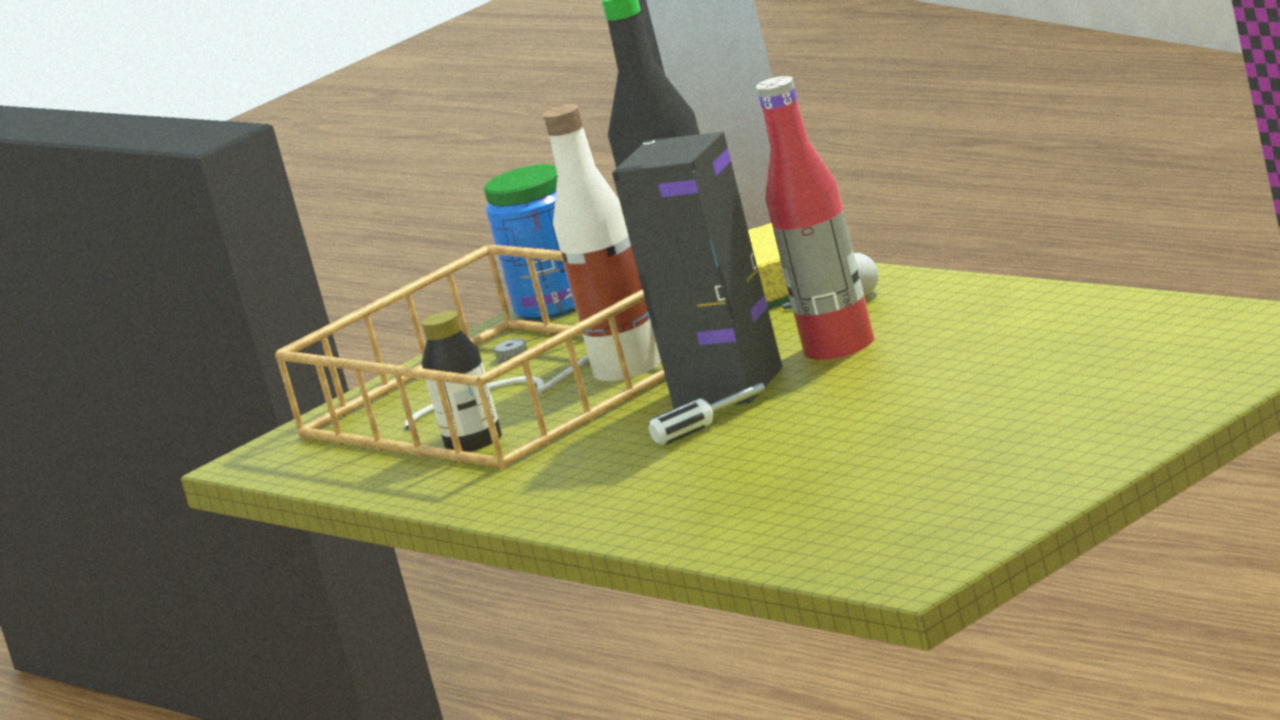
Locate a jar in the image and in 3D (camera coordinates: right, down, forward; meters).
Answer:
(530, 228), at (-0.096, -0.116, 3.646)

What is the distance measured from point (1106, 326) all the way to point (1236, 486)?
86.59 inches

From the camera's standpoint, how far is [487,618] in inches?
223.19

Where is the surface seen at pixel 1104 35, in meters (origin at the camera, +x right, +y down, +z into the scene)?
(0.860, -0.601, 7.662)

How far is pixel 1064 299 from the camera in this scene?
3386mm

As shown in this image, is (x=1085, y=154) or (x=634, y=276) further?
(x=1085, y=154)

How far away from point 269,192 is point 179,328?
0.790 feet

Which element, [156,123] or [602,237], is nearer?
[602,237]

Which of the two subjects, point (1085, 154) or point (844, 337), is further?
point (1085, 154)

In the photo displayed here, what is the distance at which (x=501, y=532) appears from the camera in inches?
125.93

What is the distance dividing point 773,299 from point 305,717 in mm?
1966

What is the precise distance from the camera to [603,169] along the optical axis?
25.085 ft

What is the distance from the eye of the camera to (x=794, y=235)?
11.017 feet

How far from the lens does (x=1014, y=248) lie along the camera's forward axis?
21.705 feet

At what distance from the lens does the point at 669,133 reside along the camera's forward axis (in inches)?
136.21

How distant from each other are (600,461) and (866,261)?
1.137ft

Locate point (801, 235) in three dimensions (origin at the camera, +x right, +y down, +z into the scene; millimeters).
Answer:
(131, -101, 3356)

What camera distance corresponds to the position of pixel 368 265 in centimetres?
743.4
